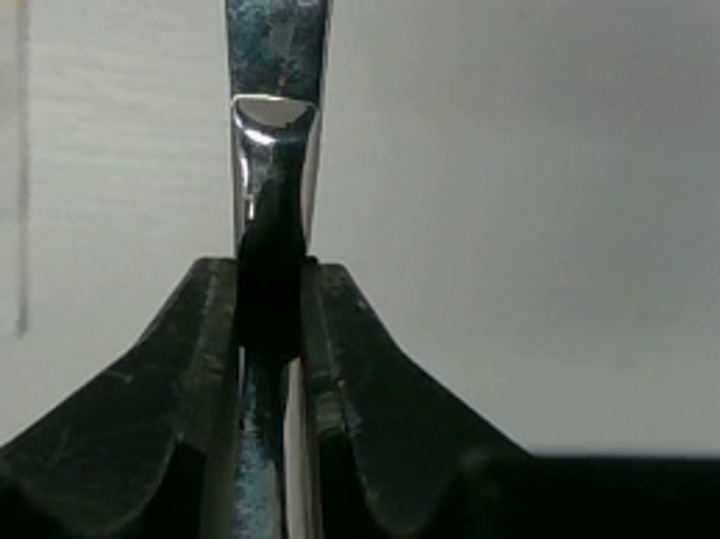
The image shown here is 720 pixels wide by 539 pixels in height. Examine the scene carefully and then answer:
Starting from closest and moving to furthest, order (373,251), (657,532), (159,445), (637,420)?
(657,532), (159,445), (373,251), (637,420)

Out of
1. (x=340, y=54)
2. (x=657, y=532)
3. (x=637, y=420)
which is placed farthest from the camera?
(x=637, y=420)

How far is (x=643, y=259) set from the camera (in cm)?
30.8

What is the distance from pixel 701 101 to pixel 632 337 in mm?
71

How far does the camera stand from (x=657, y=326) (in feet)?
1.041

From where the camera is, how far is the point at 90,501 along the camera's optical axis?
0.070 m

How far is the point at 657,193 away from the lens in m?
0.298

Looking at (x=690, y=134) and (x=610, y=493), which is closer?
(x=610, y=493)

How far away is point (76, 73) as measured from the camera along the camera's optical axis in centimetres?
28.1

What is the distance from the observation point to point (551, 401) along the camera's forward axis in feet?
1.077

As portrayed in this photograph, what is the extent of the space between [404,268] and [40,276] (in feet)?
0.338

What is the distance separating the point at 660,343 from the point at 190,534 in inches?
9.90

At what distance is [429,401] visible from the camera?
0.312ft

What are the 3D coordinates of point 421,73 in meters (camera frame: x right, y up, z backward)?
(0.016, 0.051, -0.282)

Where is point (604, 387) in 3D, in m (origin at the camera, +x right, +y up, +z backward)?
(0.069, -0.033, -0.327)

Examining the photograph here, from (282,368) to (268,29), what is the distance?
0.043m

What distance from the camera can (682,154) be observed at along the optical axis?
29.3 centimetres

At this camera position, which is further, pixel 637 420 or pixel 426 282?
pixel 637 420

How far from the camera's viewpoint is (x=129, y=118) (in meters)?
0.287

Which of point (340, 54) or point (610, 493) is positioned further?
point (340, 54)

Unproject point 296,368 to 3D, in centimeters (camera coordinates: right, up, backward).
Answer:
(-0.8, -1.2, -14.4)

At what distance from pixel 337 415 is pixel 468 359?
233 millimetres

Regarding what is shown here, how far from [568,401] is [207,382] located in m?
0.240
